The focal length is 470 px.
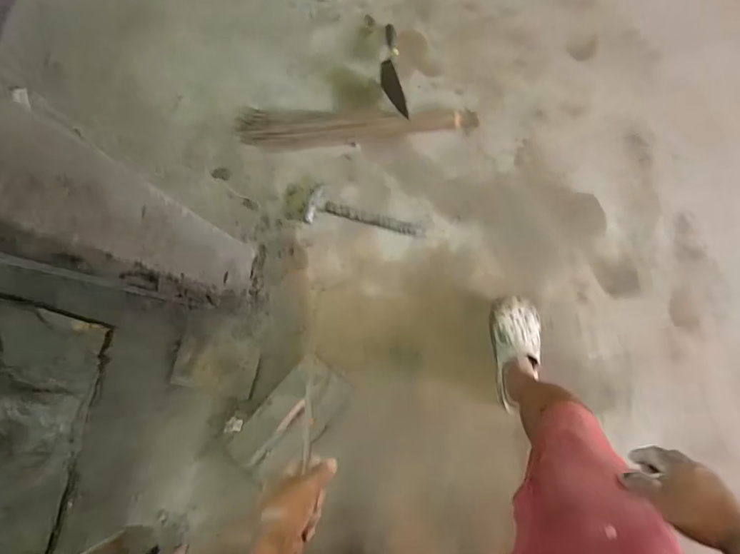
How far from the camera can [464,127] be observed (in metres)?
1.331

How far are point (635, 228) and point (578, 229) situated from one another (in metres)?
0.144

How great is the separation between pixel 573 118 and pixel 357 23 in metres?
0.718

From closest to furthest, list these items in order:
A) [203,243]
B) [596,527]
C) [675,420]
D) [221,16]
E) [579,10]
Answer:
[596,527] → [203,243] → [675,420] → [579,10] → [221,16]

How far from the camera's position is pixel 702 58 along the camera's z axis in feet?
4.026

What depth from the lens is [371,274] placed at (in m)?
1.311

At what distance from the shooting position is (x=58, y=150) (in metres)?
0.596

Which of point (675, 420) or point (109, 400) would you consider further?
point (109, 400)

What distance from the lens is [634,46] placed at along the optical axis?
130.5 cm

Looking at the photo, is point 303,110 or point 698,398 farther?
point 303,110

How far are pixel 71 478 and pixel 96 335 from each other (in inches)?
15.64

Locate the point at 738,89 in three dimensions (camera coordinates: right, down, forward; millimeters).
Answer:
(962, -489, 1218)

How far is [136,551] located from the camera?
1211 millimetres

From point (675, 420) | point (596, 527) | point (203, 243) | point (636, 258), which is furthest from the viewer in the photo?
point (636, 258)

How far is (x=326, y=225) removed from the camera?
1315 millimetres

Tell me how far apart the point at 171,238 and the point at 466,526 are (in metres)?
0.984

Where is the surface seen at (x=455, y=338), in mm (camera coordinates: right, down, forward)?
(236, 169, 1294)

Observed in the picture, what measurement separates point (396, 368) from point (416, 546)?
448 millimetres

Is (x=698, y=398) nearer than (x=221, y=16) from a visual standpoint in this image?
Yes

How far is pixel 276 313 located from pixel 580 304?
2.690 feet

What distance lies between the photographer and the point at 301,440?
1.245m

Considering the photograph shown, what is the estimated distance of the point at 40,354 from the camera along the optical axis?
4.439 feet

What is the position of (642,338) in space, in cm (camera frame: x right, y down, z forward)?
(68.0, 15.2, 116.6)
